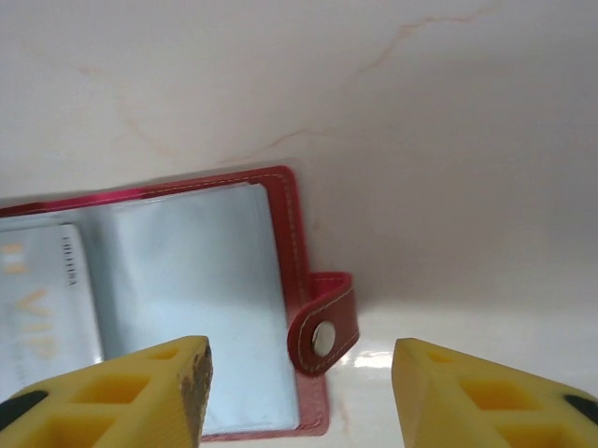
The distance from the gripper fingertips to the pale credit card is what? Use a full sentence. From the end effector fingertips to the pale credit card it is 11.9 cm.
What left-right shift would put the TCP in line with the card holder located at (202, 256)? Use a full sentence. Compared with the fingertips, the card holder located at (202, 256) sits off to the side by 3.9 cm left.
